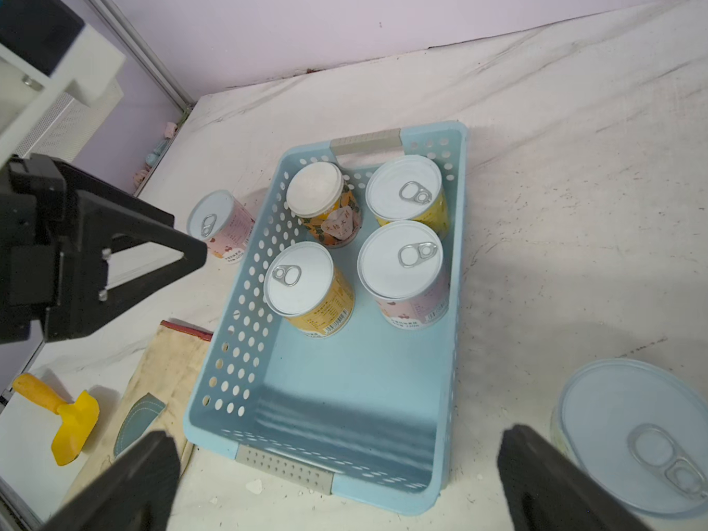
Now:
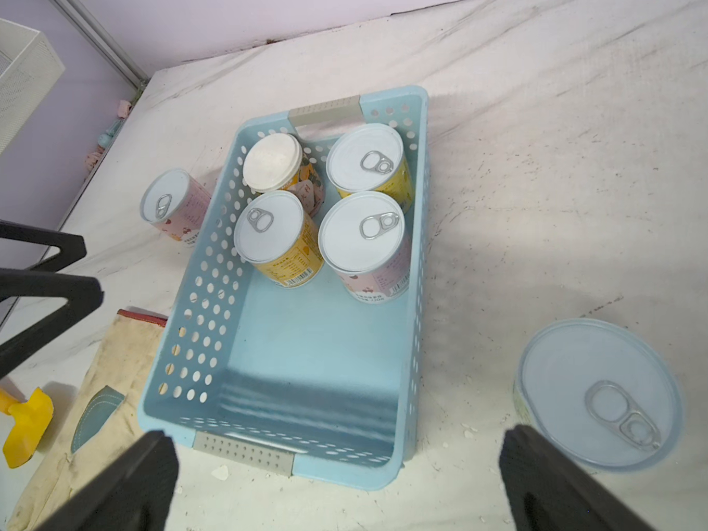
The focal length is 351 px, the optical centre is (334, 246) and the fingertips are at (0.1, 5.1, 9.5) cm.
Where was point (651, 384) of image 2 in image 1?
[698, 431]
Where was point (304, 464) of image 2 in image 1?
[343, 484]
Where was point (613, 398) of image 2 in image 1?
[658, 442]
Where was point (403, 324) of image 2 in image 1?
[440, 352]
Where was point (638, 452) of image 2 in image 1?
[685, 500]
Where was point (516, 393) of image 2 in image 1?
[555, 430]
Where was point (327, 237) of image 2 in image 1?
[365, 263]
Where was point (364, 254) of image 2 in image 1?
[402, 282]
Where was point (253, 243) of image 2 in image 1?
[293, 266]
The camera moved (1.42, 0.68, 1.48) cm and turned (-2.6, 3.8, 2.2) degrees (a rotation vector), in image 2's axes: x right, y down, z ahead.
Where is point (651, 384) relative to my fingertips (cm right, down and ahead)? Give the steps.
Match in image 1: (698, 431)
Lens distortion: small
Corrected for the turn = (698, 431) rotated by (2.6, -3.8, -2.2) degrees = (652, 388)
Parallax in y = 388 - 384 = 4 px, too small to triangulate
Depth by eye ≈ 18.6 cm
Right of the camera ≈ 16.9 cm
Down from the camera ≈ 6.9 cm
Offset = (right, down, depth) - fingertips = (16.9, 6.9, 18.6) - (0.1, 5.1, 9.5) = (16.8, 1.8, 9.1) cm
If I closed now, would that point be between the fingertips? no
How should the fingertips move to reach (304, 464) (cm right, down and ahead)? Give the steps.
Match in image 1: (343, 484)
Lens distortion: small
Corrected for the turn = (343, 484) rotated by (2.6, -3.8, -2.2) degrees = (328, 461)
Parallax in x = 328 - 304 = 24 px
Pixels from centre = 328 - 334 = -6 px
Depth = (focal length · move right - pixels from centre · move ahead) / parallax = (351 · 1.42 - (-6) · 1.48) / 24 = (498.42 - (-8.88)) / 24 = 507.3 / 24 = 21.1 cm
Right of the camera ≈ -1.8 cm
Down from the camera ≈ 12.2 cm
Offset = (right, down, depth) - fingertips = (-1.8, 12.2, 21.1) - (0.1, 5.1, 9.5) = (-1.9, 7.1, 11.6) cm
If I closed now, would that point be between the fingertips? no
